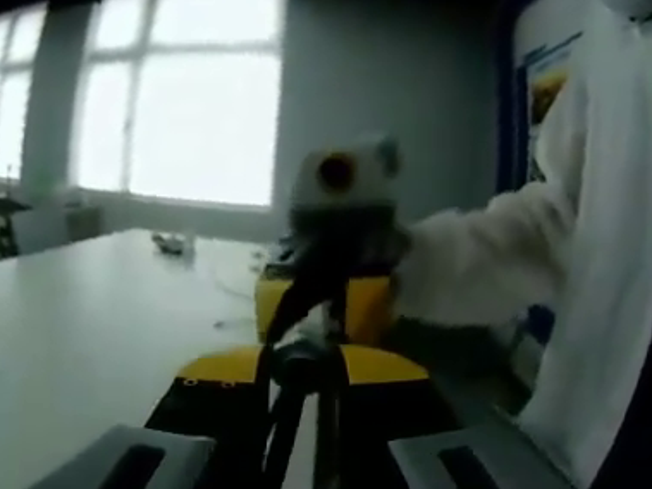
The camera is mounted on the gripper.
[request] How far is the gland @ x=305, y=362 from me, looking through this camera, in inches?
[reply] The camera is 4 in from the gland @ x=305, y=362.
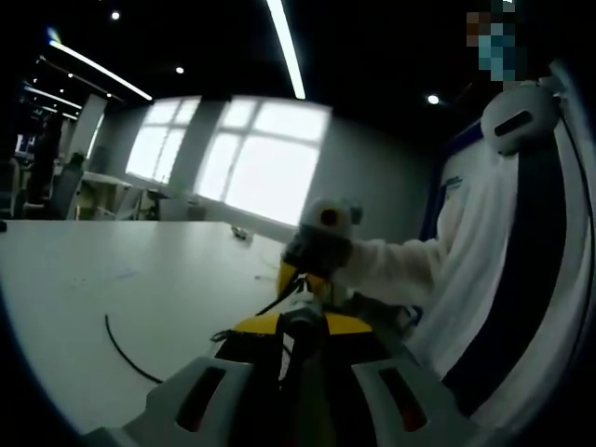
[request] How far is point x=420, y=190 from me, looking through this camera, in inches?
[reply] The camera is 88 in from point x=420, y=190.
